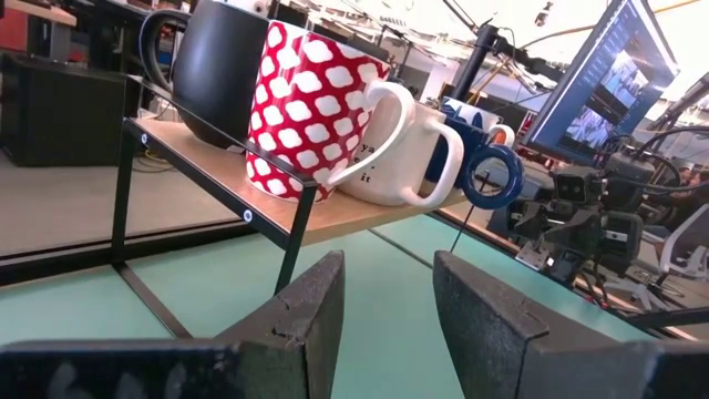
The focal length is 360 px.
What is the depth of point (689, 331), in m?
0.67
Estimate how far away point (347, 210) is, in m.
0.27
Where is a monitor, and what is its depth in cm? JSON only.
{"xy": [622, 72], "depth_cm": 104.0}
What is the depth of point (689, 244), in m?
3.21
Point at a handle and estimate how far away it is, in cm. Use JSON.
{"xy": [380, 88], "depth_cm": 21.9}
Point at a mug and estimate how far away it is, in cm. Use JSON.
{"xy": [321, 84], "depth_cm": 20.9}
